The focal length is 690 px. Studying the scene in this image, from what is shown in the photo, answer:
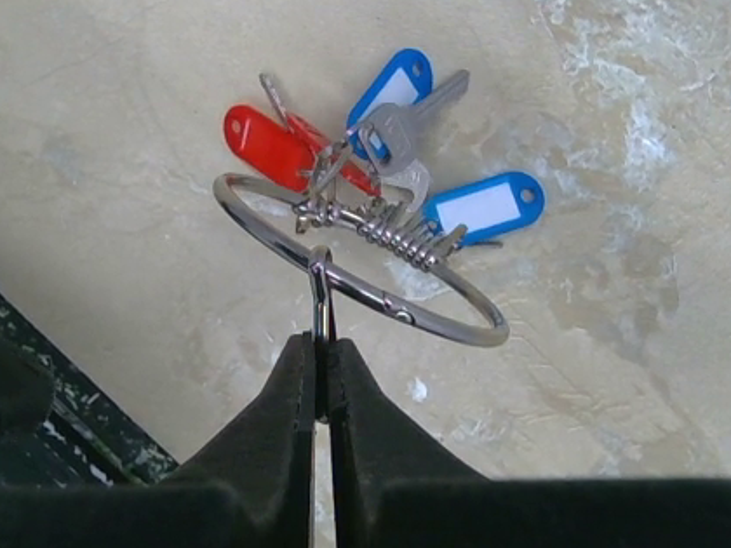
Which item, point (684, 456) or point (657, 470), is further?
point (684, 456)

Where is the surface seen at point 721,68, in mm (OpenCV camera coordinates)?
(130, -75, 255)

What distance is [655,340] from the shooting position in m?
0.280

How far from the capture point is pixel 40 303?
0.306 m

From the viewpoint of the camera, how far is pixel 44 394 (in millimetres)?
104

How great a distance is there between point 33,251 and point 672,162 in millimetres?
271

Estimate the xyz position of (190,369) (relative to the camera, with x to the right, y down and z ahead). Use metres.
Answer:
(-0.079, 0.043, 0.306)

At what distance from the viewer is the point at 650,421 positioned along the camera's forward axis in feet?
0.945

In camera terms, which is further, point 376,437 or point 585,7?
point 585,7

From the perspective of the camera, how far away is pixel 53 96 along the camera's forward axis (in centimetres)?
28.4

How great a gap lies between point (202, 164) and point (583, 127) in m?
0.153

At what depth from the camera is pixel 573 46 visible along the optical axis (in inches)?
10.17

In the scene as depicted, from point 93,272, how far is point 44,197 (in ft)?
0.129

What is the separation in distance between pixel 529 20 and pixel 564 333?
12.4 centimetres

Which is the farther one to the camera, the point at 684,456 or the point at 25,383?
the point at 684,456

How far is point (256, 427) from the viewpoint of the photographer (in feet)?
0.288

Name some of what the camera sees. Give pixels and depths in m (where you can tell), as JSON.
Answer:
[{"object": "red tag", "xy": [265, 141], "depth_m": 0.269}, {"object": "keyring", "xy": [354, 284]}]

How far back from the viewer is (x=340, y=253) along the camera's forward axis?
0.286m
